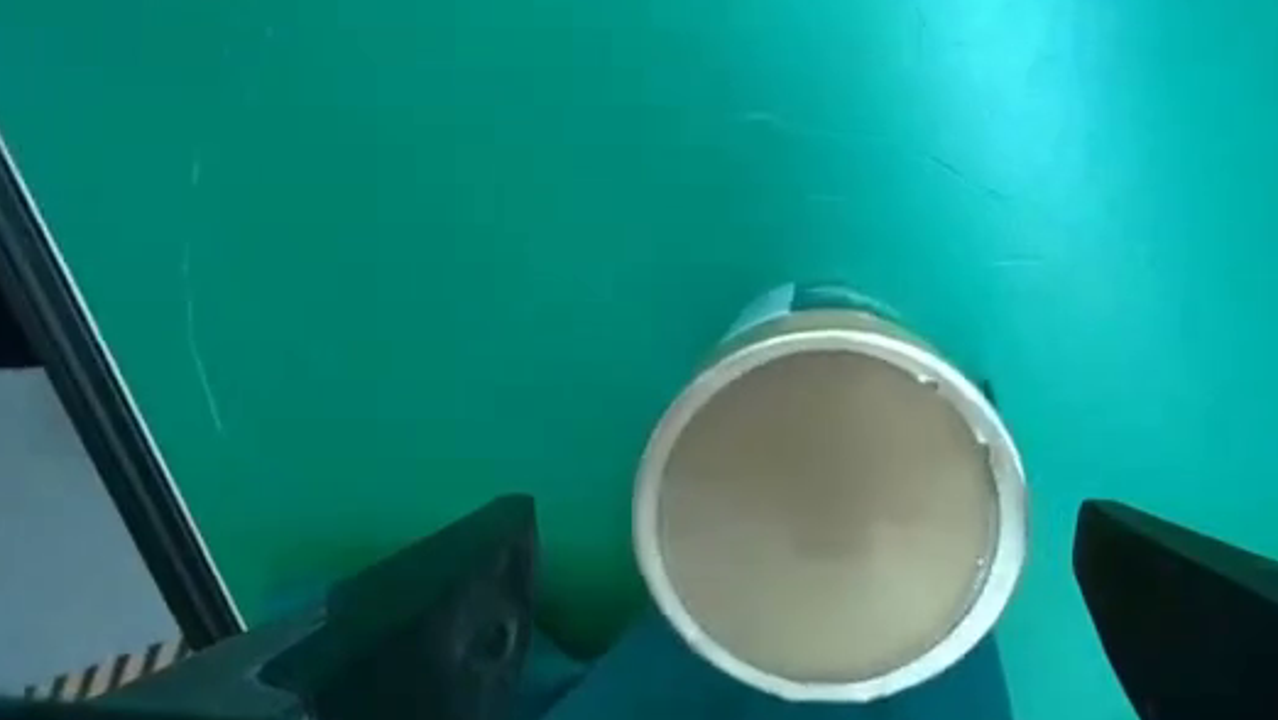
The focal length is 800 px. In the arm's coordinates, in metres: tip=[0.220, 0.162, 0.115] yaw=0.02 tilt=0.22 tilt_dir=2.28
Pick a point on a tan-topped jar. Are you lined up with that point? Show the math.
Tan-topped jar: at (831, 517)
Spot straight below the gripper: (820, 511)
Gap right in the image ≈ 0.002 m
Gap up in the image ≈ -0.001 m
Image right, in the arm's axes = (cos(yaw), sin(yaw)) = (cos(0.02), sin(0.02)) = (1.000, 0.020)
Image up, in the arm's axes = (-sin(yaw), cos(yaw)) = (-0.020, 1.000)
Move = gap right × image right + gap up × image up = 0.002 × (1.000, 0.020) + (-0.001) × (-0.020, 1.000) = (0.002, -0.001) m
Goal = tip + move = (0.220, 0.162) + (0.002, -0.001) = (0.222, 0.161) m
Distance to move = √(0.002² + (-0.001)²) = 0.002 m
Lined up (within 0.02 m)? 0.002 < 0.02, so yes
